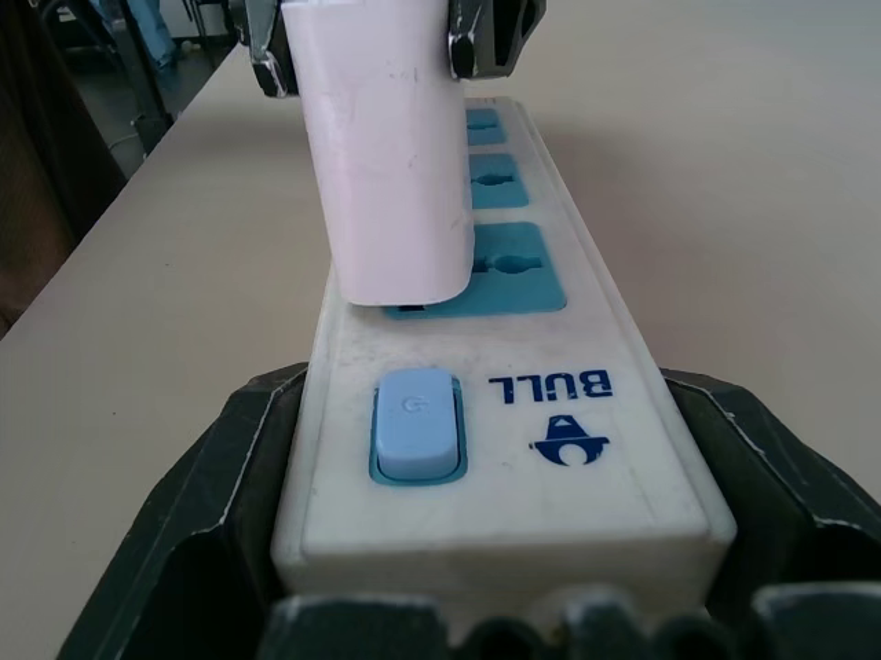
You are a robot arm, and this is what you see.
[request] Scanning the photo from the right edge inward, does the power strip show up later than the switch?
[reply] No.
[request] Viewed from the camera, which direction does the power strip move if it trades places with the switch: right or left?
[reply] Left.
